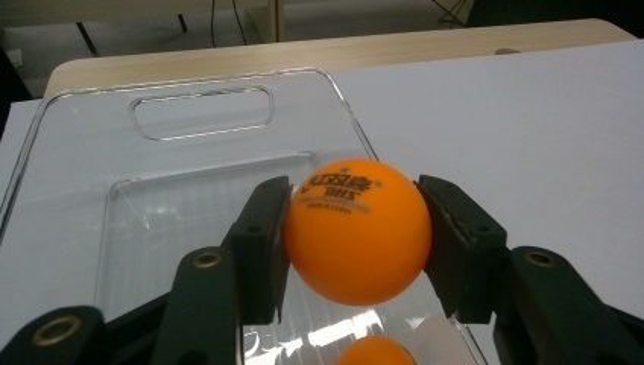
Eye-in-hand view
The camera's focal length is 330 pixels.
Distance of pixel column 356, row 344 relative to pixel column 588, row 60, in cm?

Roughly 46.8cm.

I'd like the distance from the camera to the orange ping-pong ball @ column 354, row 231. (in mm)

Roughly 68mm.

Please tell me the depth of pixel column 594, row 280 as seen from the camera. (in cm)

Roughly 22.0cm.

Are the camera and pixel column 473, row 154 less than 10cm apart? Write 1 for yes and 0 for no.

0

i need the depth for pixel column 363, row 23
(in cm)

Roughly 181.2cm.

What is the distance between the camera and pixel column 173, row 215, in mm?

Roughly 225mm.

